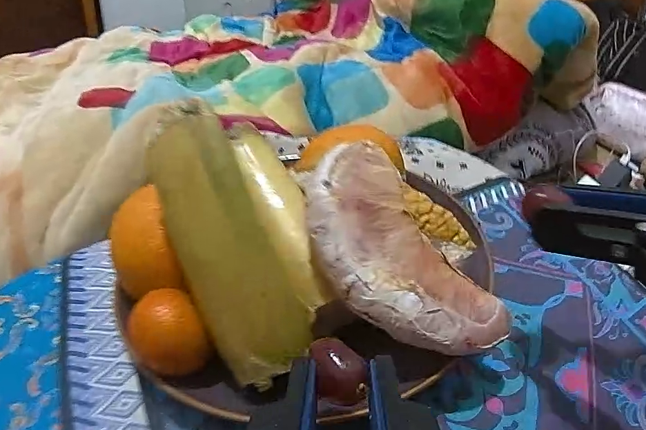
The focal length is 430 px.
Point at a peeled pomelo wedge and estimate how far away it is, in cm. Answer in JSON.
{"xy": [399, 267], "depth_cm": 15.6}
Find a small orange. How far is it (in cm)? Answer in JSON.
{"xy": [168, 331], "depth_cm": 15.1}
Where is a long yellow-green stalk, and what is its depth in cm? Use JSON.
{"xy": [232, 253], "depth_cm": 14.5}
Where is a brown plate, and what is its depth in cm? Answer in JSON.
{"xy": [482, 267], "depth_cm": 20.5}
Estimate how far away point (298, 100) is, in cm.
49.7
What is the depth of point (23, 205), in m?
0.36
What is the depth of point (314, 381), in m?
0.11
